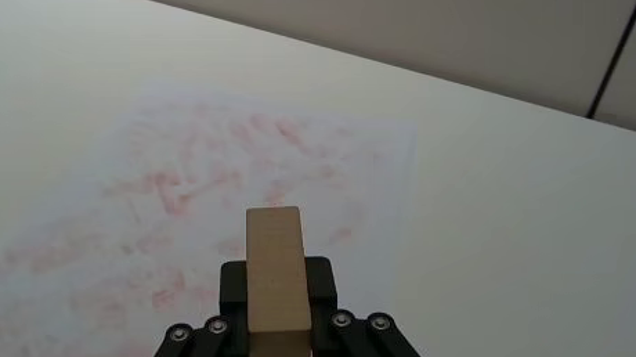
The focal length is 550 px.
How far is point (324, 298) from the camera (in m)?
0.150
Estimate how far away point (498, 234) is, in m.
0.305
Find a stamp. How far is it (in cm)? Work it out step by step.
Position in the image: (278, 281)
Endpoints: (246, 295), (308, 293)
Size in the image = √((308 - 246)² + (295 - 293)²) = 62 px
Real size ≈ 1.7 cm
Depth = focal length × real size / size in the image = 550 × 1.7 / 62 = 15.1 cm
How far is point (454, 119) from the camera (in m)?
0.393
